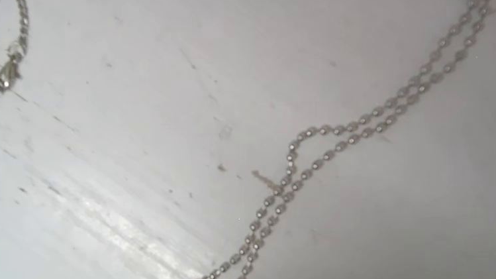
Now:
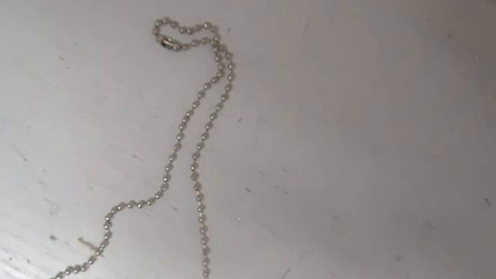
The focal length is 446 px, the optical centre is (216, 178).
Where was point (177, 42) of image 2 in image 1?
out of view
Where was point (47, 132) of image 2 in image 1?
[222, 32]
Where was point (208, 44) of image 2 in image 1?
out of view
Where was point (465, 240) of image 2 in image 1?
out of view
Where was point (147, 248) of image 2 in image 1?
[343, 191]
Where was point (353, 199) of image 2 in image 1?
out of view
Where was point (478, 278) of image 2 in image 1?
out of view
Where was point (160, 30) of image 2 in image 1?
out of view
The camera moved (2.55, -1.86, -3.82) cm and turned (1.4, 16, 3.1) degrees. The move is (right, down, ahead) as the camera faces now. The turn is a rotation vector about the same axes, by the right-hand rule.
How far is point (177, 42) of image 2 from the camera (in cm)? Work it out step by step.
Match in image 1: out of view, so can't triangulate
Depth by eye ≈ 16.0 cm
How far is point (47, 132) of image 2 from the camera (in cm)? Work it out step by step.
Match in image 1: (222, 32)
Lens distortion: small, but non-square pixels can throw off triangulation
Depth by eye ≈ 15.8 cm
